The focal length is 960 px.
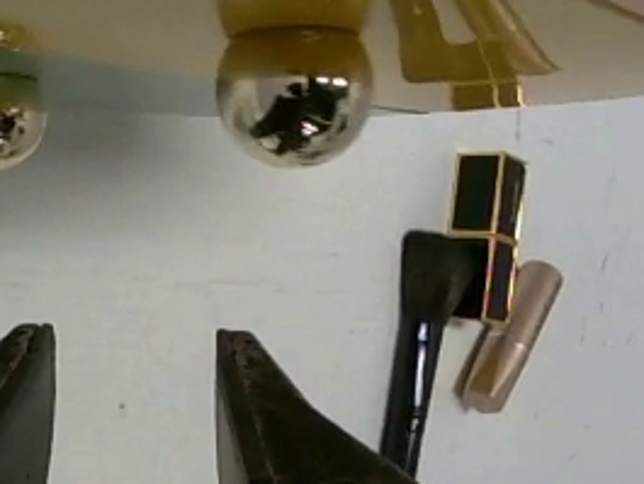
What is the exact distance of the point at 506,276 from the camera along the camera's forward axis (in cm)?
43.5

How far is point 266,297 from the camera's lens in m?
0.344

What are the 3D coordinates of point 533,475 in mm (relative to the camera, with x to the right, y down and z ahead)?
(106, 120, 512)

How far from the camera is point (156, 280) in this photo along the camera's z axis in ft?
0.991

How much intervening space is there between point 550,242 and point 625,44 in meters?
0.368

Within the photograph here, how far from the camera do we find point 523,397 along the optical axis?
500 mm

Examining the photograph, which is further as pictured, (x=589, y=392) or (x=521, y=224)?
(x=589, y=392)

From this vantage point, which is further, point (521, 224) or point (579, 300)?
point (579, 300)

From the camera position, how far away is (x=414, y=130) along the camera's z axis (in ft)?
1.362

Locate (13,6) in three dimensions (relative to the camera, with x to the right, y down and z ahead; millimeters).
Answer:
(-42, -32, 125)

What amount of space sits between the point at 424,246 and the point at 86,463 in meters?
0.183

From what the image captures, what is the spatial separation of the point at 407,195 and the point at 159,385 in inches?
6.01

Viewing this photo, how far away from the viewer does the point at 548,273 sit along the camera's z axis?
0.477 m

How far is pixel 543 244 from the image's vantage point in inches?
20.11

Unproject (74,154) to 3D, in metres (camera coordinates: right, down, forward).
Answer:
(-0.073, -0.026, 0.274)

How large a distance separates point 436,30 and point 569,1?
0.88 inches

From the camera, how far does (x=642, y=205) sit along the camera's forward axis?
0.610 meters

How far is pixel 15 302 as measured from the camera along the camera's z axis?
26.0 cm

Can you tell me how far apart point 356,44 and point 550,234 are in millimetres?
396

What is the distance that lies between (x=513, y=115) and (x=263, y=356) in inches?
14.71
